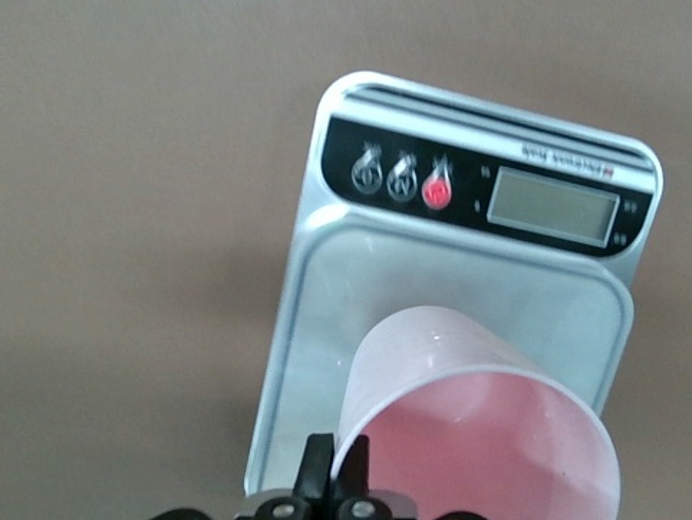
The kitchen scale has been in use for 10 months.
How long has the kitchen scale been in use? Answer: 10 months
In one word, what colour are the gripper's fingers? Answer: Black
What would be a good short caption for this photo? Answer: Gripper holding a cup over a scale
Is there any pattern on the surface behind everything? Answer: No, it looks like a plain surface with only some soft shadows.
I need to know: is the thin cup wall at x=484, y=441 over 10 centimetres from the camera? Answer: Yes
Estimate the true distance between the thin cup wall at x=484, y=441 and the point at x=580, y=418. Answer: 6 centimetres
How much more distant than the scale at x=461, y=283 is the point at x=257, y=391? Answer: 5 centimetres
